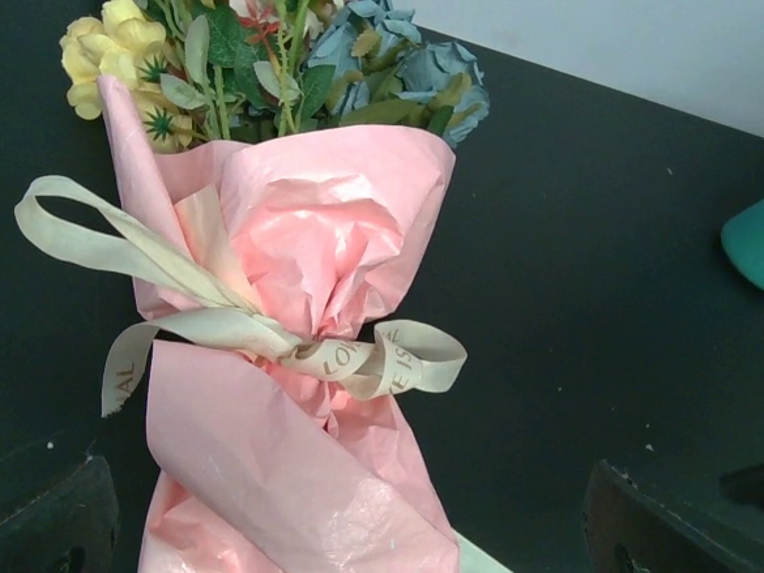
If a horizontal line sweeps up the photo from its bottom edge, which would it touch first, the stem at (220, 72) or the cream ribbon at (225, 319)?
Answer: the cream ribbon
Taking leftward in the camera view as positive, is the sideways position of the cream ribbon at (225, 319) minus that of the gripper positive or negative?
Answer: positive
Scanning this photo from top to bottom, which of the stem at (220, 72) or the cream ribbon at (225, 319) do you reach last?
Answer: the cream ribbon
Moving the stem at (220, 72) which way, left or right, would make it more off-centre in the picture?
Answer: left
